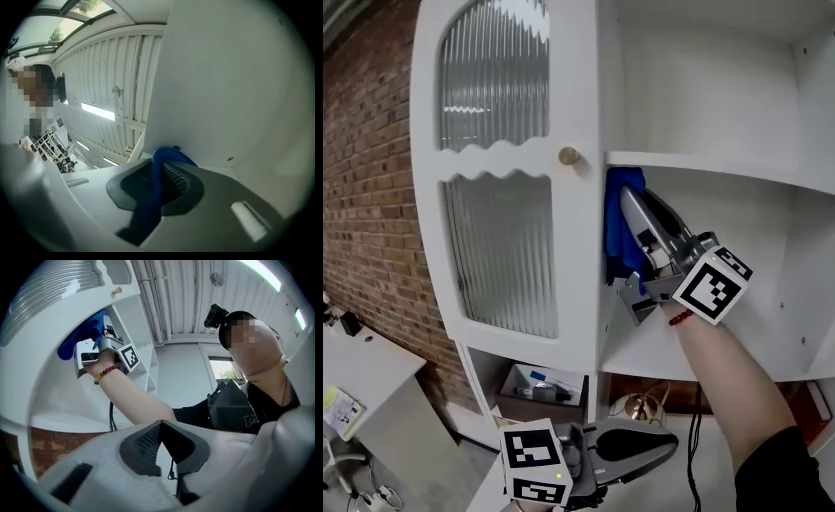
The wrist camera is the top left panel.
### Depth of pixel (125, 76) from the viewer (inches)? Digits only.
49.8

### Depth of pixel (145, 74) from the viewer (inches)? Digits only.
48.1

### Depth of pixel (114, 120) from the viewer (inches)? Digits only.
56.2

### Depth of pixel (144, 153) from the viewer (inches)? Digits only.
5.4

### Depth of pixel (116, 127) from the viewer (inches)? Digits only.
77.9

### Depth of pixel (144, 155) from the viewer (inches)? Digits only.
5.2

